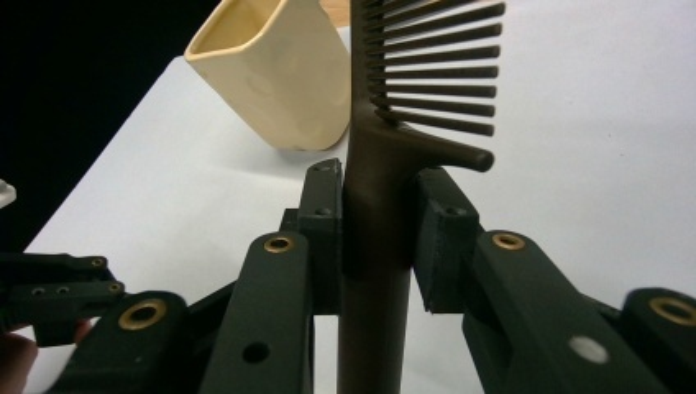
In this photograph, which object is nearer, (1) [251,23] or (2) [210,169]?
(1) [251,23]

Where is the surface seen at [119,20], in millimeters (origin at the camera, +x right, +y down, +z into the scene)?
(-628, -485, 973)

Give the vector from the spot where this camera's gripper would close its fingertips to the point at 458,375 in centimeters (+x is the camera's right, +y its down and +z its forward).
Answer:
(4.6, 8.1, 6.1)

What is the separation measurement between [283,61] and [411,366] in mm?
195

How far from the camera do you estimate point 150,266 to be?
32.1 cm

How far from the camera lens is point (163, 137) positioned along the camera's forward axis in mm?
441

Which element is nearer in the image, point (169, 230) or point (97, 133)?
point (169, 230)

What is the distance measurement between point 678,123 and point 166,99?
1.768 feet

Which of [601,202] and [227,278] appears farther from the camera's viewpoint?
[227,278]

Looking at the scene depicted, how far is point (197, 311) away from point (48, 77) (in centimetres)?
108.5

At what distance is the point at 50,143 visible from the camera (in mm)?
864

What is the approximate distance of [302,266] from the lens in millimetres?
69

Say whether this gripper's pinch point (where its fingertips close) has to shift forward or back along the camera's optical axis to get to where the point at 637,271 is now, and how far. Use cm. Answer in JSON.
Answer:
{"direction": "forward", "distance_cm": 5.1}

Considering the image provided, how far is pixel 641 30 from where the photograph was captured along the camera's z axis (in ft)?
0.749

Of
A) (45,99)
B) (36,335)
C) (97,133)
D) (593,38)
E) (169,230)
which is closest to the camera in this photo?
(36,335)

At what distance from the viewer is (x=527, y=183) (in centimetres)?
20.9

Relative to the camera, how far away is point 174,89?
19.79 inches

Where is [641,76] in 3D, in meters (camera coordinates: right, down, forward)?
(0.176, -0.072, 0.212)

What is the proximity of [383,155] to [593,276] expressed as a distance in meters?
0.146

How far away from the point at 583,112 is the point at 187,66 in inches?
20.04

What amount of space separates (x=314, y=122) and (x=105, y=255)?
0.879 ft

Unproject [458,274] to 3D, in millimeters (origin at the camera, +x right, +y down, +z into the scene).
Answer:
(25, 18, 80)

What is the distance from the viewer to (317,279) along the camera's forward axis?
8.2cm

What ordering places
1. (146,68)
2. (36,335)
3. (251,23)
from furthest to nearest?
(146,68), (251,23), (36,335)

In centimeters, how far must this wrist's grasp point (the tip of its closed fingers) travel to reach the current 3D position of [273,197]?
19.8

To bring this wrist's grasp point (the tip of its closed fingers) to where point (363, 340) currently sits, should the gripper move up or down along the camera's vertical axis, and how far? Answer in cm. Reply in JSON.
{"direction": "down", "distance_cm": 3.5}

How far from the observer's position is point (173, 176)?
383mm
